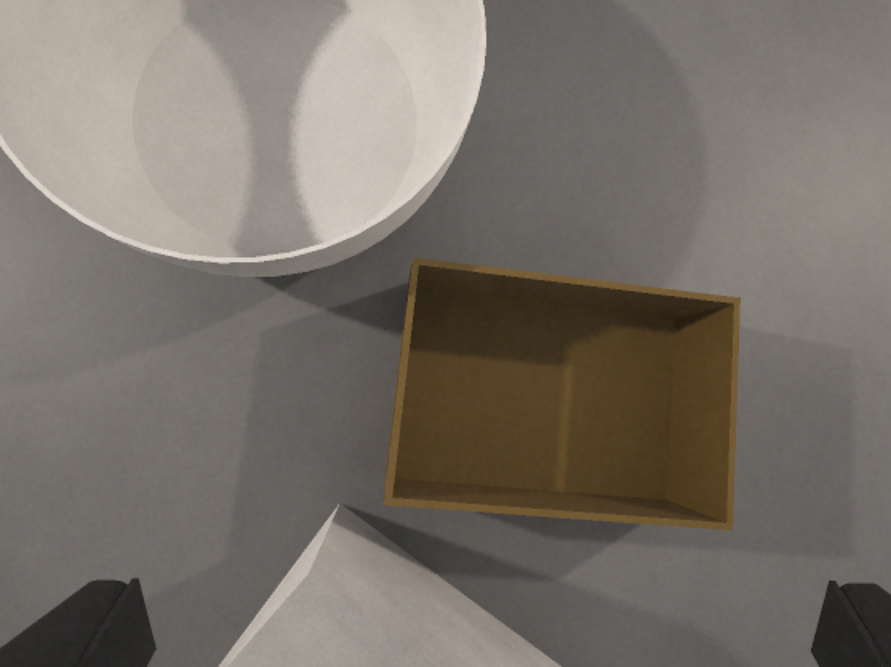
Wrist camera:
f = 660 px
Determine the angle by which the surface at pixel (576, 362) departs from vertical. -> 90°
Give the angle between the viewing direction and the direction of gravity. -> 7°
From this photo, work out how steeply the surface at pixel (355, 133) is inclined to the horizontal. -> 0°
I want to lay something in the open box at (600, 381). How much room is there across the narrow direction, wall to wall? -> 6.6 cm
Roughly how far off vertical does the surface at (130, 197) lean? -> 25°
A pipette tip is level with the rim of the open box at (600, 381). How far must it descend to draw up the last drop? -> 4.3 cm
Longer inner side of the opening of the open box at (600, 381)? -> 9.9 cm
